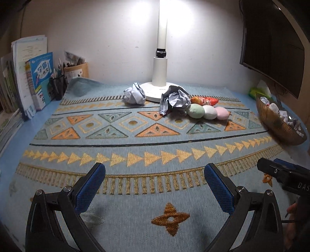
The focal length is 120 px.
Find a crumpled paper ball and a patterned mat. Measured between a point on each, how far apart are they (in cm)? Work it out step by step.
Crumpled paper ball: pixel (135, 93), depth: about 27.9 cm
Patterned mat: pixel (147, 139), depth: about 21.0 cm
Gap across the image: about 10.9 cm
Depth gap = 27.9 - 21.0 = 6.9 cm
Straight-line distance = sqrt(gap across the image^2 + depth gap^2) = sqrt(10.9^2 + 6.9^2) = 12.9 cm
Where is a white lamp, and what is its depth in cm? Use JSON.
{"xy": [160, 68], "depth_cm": 34.3}
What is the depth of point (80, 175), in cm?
14.3
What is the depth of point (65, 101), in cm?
32.0
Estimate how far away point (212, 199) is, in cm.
12.4
